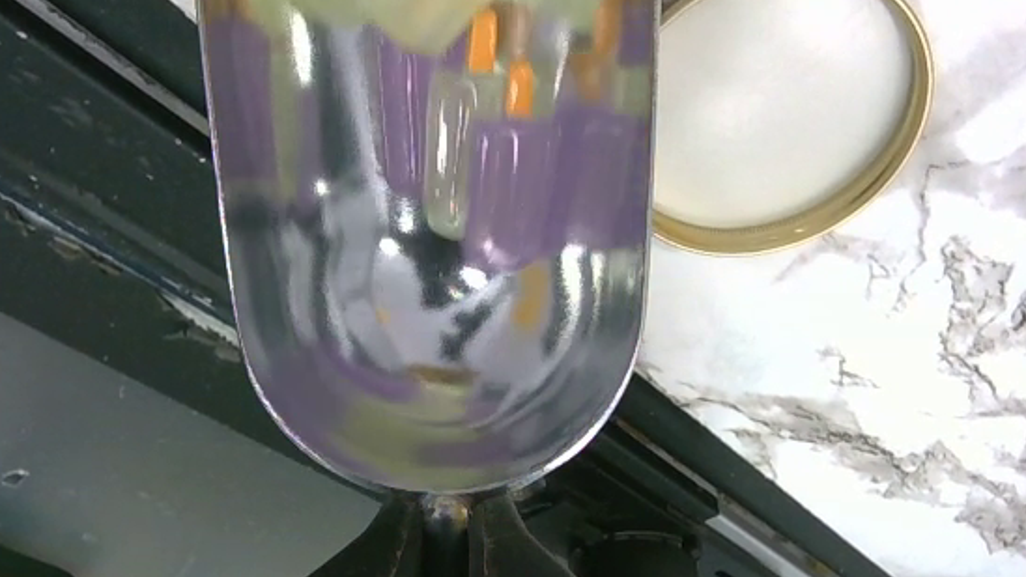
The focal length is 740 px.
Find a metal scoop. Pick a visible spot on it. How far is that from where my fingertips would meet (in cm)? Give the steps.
Where the fingertips would meet: at (455, 483), depth ≈ 14.9 cm
Metal scoop: at (449, 355), depth ≈ 11.5 cm
Ahead = object depth − fingertip depth = 11.5 − 14.9 = -3.4 cm
Right of the fingertips ≈ 0.0 cm
Down from the fingertips ≈ -2.4 cm
Distance = √(ahead² + right² + down²) = √((-3.4)² + 0.0² + (-2.4)²) = 4.2 cm
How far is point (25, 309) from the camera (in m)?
0.288
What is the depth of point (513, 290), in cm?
11.4
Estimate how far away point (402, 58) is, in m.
0.105
